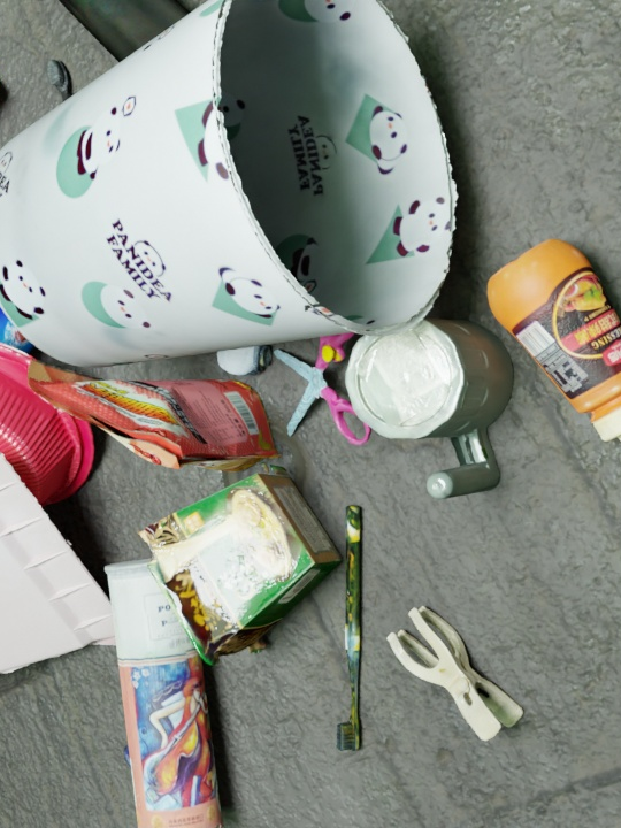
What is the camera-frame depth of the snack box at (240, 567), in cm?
78.6
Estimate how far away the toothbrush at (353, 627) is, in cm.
79.0
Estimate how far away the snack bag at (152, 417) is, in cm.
75.6
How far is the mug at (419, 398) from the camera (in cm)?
70.2
